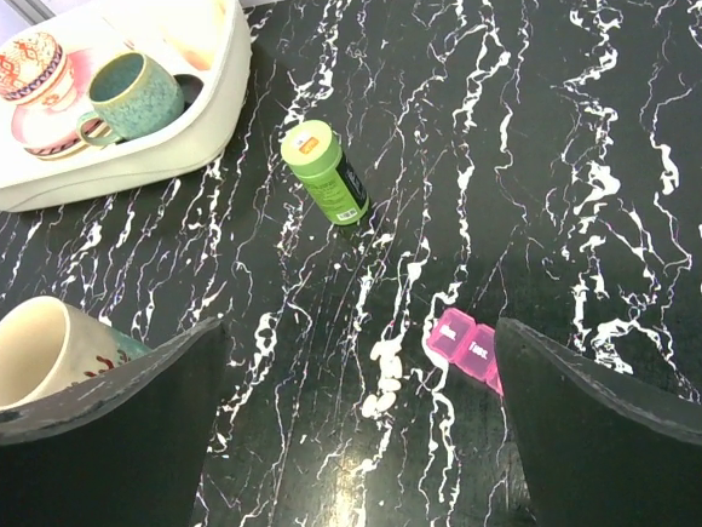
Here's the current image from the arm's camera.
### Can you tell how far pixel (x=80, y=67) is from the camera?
Approximately 756 millimeters.

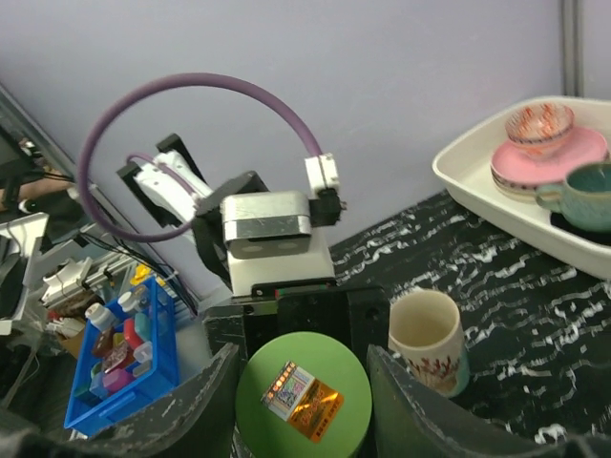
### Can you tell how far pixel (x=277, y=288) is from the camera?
Approximately 224 millimeters.

